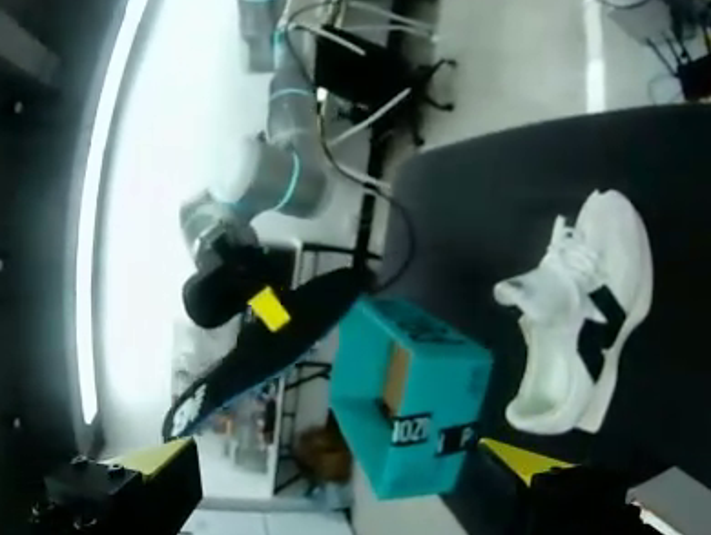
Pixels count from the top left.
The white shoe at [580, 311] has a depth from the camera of 35.0 cm.
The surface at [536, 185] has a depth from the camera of 54.9 cm.
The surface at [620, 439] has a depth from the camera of 33.5 cm.
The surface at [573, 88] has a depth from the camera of 131.4 cm.
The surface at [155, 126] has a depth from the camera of 285.7 cm.
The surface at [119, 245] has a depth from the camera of 290.5 cm.
